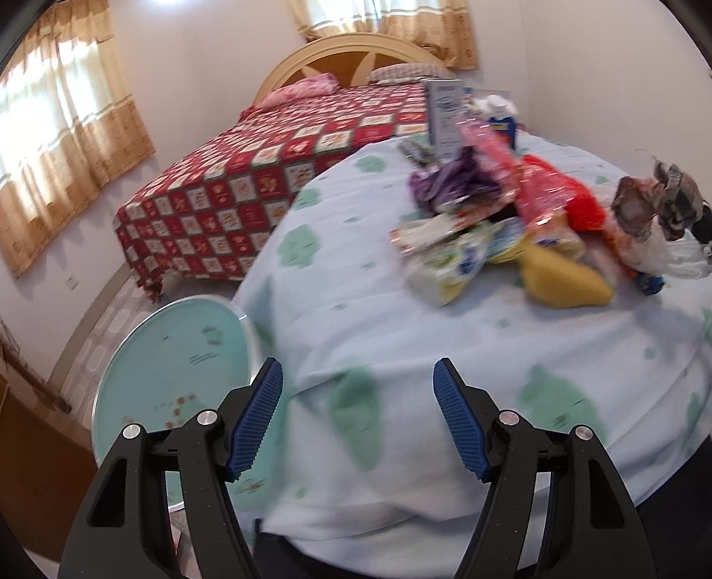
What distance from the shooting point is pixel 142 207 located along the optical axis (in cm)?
84.9

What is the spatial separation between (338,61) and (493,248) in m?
2.597

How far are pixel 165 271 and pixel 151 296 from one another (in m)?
0.312

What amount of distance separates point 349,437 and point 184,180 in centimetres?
94.6

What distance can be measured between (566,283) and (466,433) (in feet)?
0.462

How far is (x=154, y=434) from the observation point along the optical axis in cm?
6.4

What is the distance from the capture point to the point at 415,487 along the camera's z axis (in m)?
0.117

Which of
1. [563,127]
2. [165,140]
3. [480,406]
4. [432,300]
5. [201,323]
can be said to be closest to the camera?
[480,406]

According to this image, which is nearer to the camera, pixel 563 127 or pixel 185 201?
pixel 185 201

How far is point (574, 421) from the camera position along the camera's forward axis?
10.2 cm

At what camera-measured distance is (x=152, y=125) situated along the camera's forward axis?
1.625 meters

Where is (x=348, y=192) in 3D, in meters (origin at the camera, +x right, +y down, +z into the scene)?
(-0.010, -0.121, 0.335)

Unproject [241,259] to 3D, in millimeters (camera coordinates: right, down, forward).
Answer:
(-411, -109, 949)

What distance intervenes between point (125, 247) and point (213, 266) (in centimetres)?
57.5

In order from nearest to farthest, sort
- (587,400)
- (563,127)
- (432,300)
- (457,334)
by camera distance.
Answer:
(587,400)
(457,334)
(432,300)
(563,127)

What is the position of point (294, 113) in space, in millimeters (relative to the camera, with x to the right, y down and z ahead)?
(-333, -955, 1285)

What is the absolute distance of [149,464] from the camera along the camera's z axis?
5.2 cm

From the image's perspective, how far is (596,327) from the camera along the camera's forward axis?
144 millimetres

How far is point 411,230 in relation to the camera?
20.7 cm

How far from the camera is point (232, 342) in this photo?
0.977ft

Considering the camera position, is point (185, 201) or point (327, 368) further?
point (185, 201)

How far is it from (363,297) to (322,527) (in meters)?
0.163

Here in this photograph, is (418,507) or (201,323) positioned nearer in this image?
(418,507)
